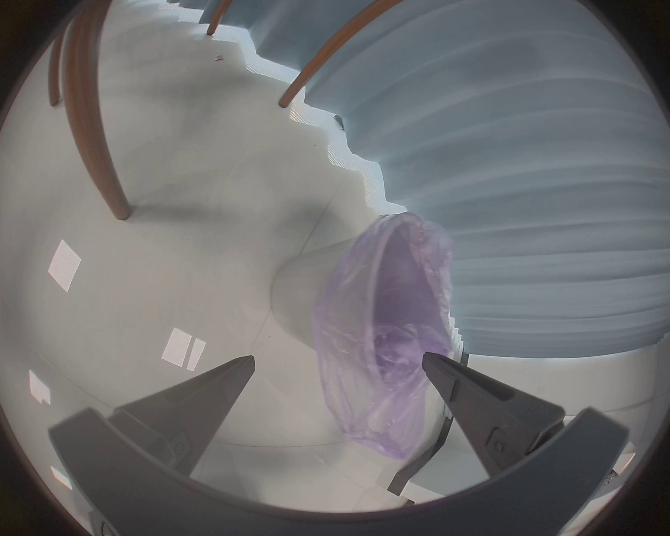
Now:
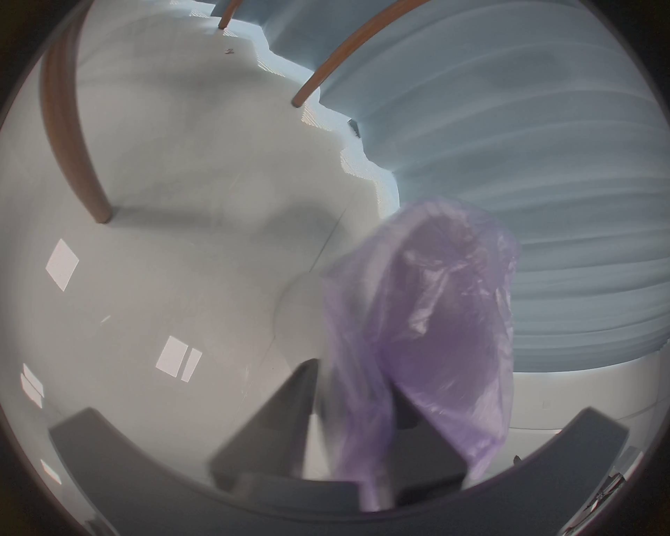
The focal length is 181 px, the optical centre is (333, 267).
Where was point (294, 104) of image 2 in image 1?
[281, 104]
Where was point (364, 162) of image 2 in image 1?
[349, 155]
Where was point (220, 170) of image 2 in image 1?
[218, 171]
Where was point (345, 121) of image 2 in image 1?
[331, 117]
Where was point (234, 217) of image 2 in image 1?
[231, 211]
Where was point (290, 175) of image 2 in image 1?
[279, 171]
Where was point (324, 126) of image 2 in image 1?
[311, 122]
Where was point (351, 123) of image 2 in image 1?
[336, 117]
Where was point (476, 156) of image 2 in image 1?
[455, 145]
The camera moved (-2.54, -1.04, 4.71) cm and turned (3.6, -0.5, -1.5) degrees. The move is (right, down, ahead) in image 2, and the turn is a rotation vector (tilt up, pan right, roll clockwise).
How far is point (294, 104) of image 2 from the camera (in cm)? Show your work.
Same point in image 1: (281, 104)
Lens distortion: too large to triangulate
Depth by eye ≈ 32.3 cm
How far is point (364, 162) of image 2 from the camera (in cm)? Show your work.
Same point in image 1: (349, 155)
Lens distortion: too large to triangulate
Depth by eye ≈ 48.1 cm
